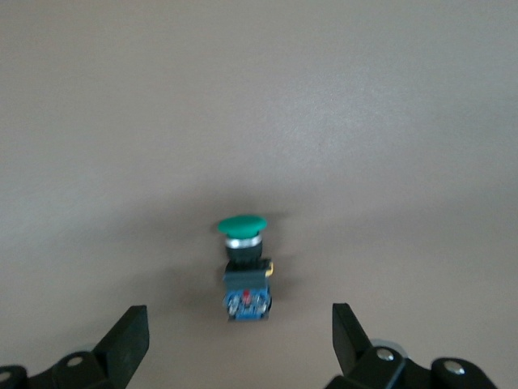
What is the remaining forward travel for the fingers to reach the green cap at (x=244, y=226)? roughly 0.083 m
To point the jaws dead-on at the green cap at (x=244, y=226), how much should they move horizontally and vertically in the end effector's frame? 0.001 m to the left, 0.027 m up
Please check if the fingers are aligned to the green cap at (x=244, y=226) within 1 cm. no
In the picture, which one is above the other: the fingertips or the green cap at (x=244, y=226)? the green cap at (x=244, y=226)
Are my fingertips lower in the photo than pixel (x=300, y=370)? no
